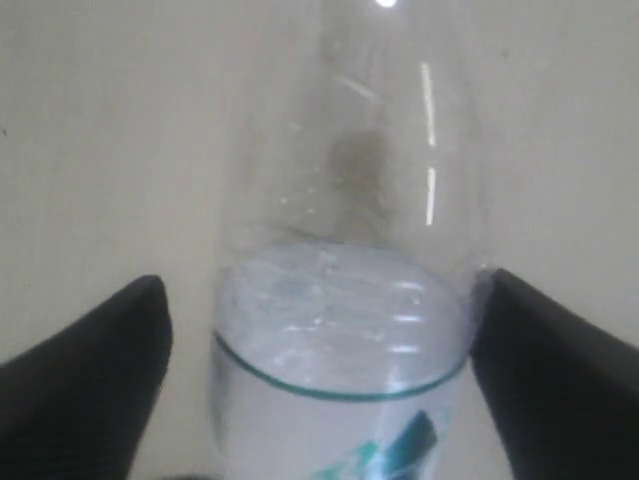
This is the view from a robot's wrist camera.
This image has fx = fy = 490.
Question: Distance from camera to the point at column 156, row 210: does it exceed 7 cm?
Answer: yes

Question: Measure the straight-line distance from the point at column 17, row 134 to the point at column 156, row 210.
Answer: ~4.6 cm

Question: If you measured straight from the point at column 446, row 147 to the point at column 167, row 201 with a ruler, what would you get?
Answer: ~8.5 cm

